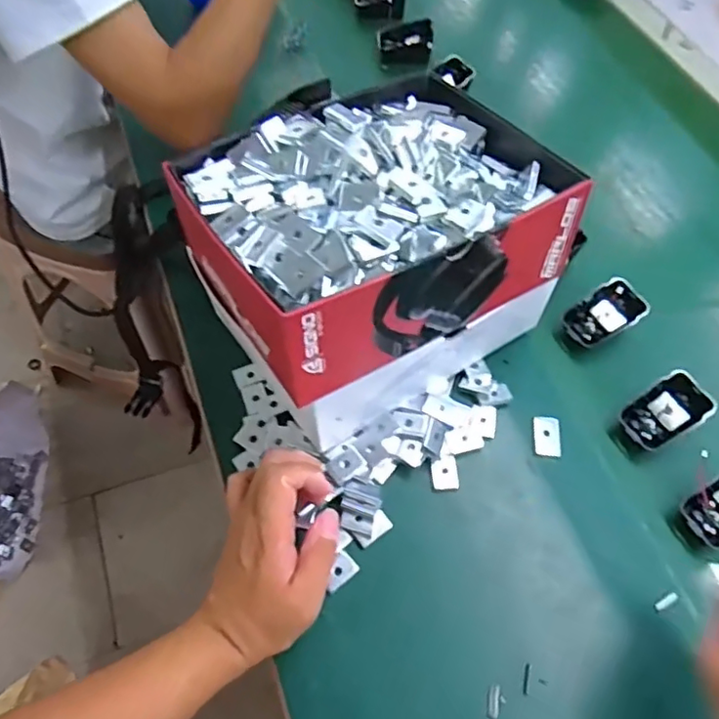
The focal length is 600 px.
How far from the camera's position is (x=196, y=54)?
0.575m

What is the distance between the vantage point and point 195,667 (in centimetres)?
36.8

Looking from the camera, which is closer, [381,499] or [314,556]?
[314,556]

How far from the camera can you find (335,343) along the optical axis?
371mm

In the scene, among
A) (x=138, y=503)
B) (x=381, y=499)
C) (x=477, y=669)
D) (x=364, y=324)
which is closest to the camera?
(x=364, y=324)

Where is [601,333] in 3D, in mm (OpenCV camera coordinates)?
(222, -24, 555)

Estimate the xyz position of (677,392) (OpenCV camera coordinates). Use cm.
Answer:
(26.6, 2.7, 50.4)

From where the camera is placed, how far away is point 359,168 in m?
0.418

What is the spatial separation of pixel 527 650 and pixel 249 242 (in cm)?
34.0

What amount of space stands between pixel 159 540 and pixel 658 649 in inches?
37.87

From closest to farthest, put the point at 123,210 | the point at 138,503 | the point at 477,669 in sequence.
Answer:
the point at 477,669 < the point at 123,210 < the point at 138,503

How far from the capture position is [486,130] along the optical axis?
1.517 ft

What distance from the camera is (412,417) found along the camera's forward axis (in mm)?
495

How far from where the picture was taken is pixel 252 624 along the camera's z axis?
386mm

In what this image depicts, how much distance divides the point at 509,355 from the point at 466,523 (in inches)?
6.37

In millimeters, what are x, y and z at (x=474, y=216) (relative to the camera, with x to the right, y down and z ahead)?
(79, -99, 417)

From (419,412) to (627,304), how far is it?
22.6 cm

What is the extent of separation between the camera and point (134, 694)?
13.30 inches

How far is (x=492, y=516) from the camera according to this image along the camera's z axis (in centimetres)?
47.2

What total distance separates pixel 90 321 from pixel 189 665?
3.444 feet

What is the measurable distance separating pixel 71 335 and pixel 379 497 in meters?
0.995

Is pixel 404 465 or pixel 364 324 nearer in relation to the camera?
pixel 364 324
